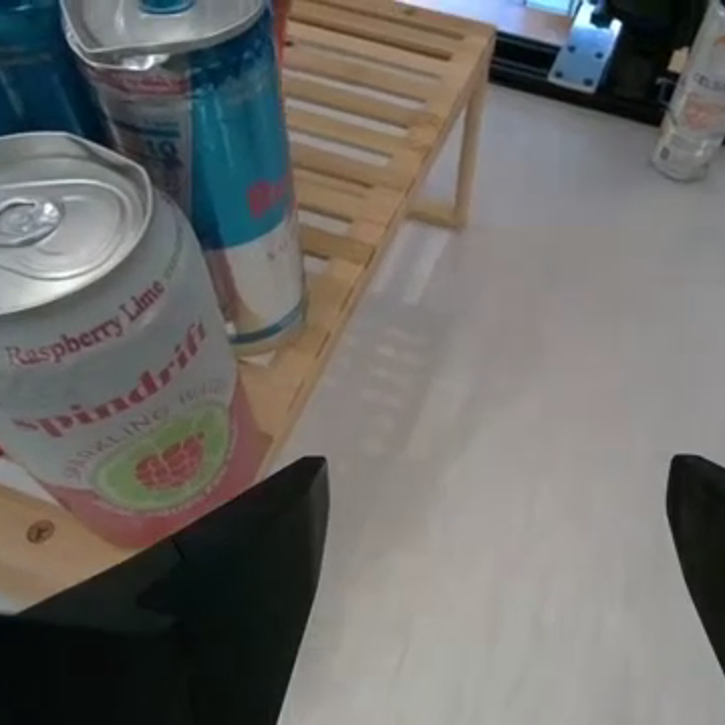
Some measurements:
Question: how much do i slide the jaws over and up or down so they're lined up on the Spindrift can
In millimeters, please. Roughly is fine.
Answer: 84 mm to the left; 17 mm up.

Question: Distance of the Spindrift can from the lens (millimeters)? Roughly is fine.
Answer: 126 mm.

